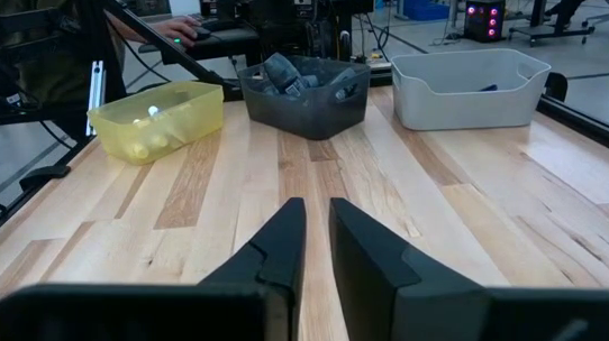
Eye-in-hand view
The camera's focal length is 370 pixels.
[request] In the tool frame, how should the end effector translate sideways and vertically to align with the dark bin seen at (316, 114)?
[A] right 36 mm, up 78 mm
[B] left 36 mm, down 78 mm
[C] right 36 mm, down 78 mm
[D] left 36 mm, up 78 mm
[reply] C
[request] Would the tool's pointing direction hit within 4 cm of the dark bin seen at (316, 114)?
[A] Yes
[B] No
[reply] B
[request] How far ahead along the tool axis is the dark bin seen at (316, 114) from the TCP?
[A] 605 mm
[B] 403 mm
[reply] B
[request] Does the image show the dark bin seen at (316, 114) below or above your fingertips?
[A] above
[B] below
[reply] A
